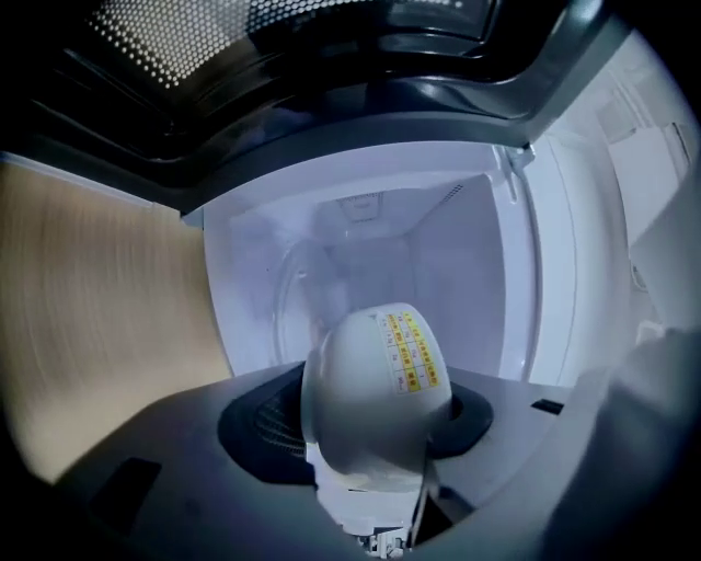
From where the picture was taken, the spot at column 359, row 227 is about 26.0 centimetres away.
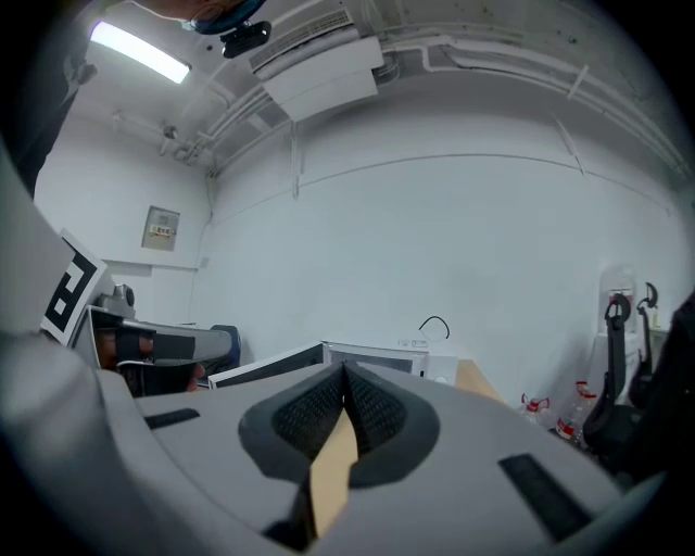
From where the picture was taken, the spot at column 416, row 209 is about 94.4 centimetres away.
